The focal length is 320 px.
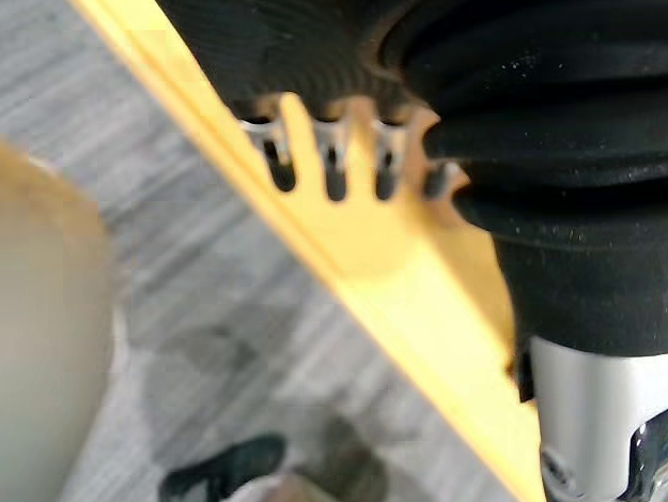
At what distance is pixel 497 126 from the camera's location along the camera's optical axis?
0.054 metres

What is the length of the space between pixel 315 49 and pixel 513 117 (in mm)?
48

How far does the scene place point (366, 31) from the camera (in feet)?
0.210

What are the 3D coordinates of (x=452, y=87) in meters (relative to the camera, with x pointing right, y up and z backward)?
(0.022, 0.031, -0.061)

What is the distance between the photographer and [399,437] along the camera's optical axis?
2.131 ft

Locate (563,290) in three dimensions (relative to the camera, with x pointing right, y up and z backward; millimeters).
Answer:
(46, -8, -63)

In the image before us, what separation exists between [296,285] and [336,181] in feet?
1.407

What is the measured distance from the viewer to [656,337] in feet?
0.186

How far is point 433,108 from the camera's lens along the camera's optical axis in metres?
0.069

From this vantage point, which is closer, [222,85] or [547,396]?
[547,396]

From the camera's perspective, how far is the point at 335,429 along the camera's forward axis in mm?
597

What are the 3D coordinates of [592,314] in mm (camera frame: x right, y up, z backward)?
(51, -12, -61)

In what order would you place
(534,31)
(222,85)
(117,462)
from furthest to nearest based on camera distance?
(117,462) > (222,85) > (534,31)

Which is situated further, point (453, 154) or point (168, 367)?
point (168, 367)

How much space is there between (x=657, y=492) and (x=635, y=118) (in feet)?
0.331

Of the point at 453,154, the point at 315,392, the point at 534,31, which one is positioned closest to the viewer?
the point at 534,31

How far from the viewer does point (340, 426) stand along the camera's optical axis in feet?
1.970

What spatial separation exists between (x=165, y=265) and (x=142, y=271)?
0.031 meters

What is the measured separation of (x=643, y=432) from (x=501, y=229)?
57mm

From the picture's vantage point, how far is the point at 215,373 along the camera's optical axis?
0.529 m

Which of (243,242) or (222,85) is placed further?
(243,242)

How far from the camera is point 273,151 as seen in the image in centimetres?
15.8

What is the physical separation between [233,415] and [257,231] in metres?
0.309
